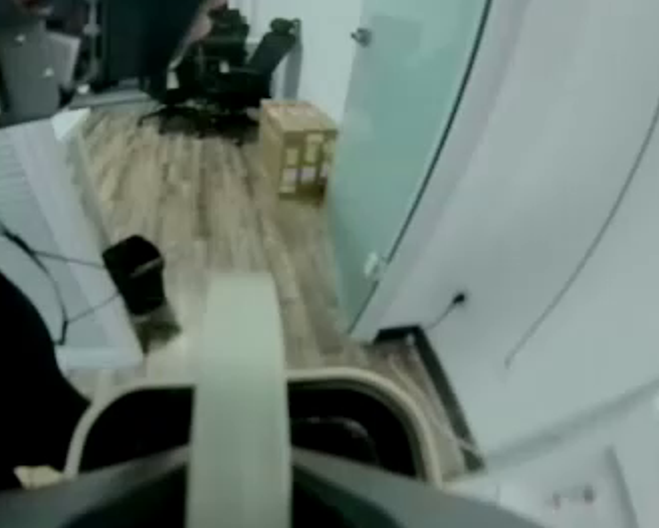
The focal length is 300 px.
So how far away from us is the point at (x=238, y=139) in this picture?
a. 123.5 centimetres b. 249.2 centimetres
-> b
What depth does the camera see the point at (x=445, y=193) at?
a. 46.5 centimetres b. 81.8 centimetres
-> b
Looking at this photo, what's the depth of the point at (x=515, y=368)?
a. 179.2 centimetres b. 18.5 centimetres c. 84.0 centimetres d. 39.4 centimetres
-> c
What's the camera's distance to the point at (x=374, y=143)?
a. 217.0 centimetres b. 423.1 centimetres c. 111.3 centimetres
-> c
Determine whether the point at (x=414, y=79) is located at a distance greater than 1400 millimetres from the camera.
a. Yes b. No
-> b
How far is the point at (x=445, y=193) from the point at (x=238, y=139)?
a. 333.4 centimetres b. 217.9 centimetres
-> b
